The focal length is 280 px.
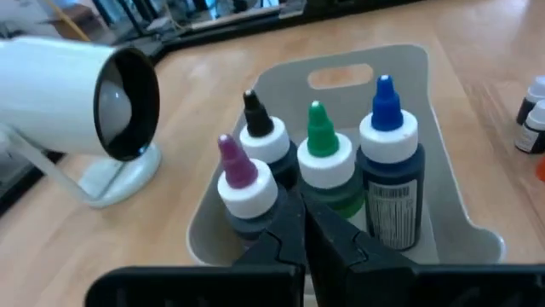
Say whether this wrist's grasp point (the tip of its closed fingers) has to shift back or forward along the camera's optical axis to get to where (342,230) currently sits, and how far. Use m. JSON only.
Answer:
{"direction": "back", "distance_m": 0.034}

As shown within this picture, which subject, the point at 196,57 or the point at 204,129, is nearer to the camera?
the point at 204,129

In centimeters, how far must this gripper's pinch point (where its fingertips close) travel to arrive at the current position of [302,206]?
1.5

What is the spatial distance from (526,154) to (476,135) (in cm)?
3.8

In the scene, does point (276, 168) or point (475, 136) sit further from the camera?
point (475, 136)

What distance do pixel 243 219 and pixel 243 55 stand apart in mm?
448

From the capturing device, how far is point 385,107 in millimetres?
125

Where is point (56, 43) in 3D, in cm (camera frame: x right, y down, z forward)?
(-18.8, -9.7, 23.6)

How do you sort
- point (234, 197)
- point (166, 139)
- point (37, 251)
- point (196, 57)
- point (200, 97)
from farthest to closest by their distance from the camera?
1. point (196, 57)
2. point (200, 97)
3. point (166, 139)
4. point (37, 251)
5. point (234, 197)

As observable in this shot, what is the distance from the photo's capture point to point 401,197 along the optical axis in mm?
146

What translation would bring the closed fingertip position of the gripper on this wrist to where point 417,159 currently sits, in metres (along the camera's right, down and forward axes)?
(0.061, -0.018, 0.028)

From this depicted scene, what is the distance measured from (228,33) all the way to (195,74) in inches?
6.06

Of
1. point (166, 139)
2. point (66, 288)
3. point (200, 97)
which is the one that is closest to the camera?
point (66, 288)

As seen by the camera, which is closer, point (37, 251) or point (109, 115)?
point (109, 115)

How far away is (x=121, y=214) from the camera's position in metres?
0.29

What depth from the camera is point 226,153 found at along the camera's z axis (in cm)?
12.1

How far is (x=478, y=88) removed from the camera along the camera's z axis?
0.28 metres

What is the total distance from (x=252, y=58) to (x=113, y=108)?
0.30 m

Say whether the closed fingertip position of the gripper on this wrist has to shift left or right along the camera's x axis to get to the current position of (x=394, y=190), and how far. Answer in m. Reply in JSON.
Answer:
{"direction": "right", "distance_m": 0.052}

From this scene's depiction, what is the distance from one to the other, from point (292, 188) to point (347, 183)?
0.124 feet

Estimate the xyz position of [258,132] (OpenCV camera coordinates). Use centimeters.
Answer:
(-0.9, -1.3, 15.0)

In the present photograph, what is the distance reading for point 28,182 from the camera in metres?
0.38

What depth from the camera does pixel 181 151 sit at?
0.34 m

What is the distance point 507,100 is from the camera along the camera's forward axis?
0.26m

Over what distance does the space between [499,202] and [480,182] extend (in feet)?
0.06

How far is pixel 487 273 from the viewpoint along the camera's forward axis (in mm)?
35

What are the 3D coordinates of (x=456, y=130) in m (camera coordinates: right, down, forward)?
(0.167, -0.024, 0.252)
